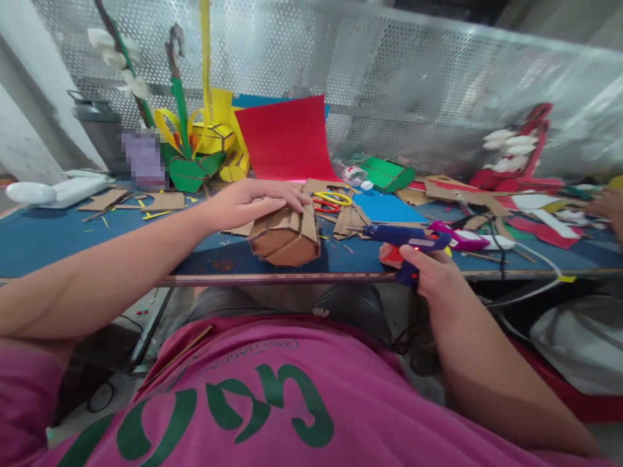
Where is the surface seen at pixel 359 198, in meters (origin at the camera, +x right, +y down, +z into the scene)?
(0.129, -0.130, 0.601)

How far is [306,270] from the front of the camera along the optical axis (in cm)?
32.4

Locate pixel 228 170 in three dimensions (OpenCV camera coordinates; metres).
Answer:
(-0.227, -0.226, 0.541)

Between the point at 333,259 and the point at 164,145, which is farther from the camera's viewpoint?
the point at 164,145

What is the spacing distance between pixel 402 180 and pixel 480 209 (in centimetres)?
23.6

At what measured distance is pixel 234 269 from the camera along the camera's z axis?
294mm

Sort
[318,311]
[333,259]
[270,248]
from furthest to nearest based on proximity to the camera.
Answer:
[318,311] > [333,259] > [270,248]

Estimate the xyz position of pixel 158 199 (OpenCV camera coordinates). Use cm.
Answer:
(-34.0, -10.2, 41.9)

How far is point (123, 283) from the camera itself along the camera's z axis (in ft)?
0.641

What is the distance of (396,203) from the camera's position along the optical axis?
24.18 inches

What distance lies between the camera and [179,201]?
422 mm

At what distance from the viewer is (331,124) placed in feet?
2.198

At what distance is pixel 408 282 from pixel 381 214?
268mm

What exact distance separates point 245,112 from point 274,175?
227 millimetres

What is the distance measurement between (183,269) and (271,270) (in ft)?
0.415

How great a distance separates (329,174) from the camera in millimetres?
687

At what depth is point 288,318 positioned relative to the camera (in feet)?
1.376

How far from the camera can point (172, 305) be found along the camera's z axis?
3.246ft

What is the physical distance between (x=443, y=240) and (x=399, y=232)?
54 mm

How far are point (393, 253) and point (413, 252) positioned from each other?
0.032 m

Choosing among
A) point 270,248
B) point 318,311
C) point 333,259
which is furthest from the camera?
point 318,311
